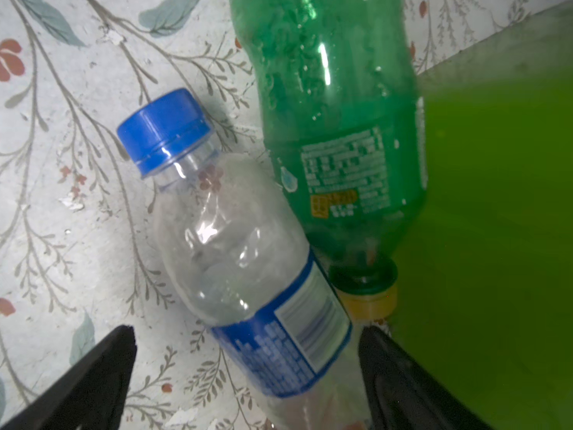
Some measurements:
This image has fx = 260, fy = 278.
Query: If x runs from the photo's left edge rightward, is the blue cap at x=164, y=127's x minus the green bottle at x=329, y=106's x negative?
Result: yes
Query: Looking from the camera, where would a wedge on the green bottle at x=329, y=106 stop it from drifting sideways into the blue cap at x=164, y=127, left or right?
Result: left
